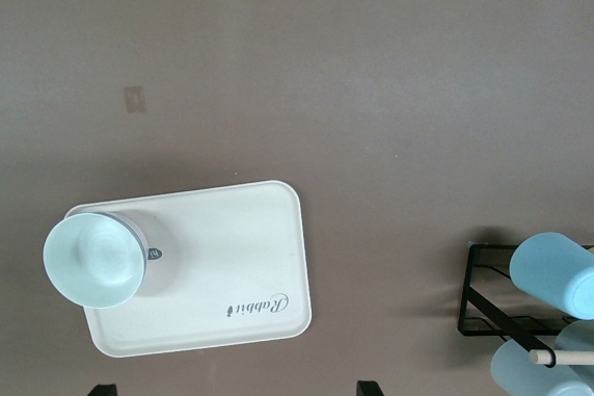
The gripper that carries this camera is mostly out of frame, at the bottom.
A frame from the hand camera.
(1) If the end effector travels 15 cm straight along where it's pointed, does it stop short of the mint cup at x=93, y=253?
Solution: yes
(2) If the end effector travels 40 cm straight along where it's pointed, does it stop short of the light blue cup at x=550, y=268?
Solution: no
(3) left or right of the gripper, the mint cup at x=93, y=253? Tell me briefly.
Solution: The mint cup at x=93, y=253 lies to the gripper's left.
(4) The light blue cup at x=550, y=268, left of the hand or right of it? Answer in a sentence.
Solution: Horizontally, the light blue cup at x=550, y=268 is offset from the gripper to the right.
